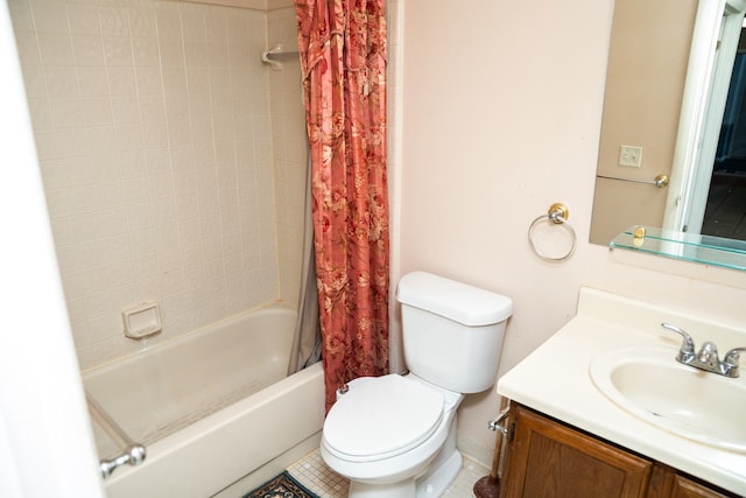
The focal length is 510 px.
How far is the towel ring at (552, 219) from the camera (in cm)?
170.2
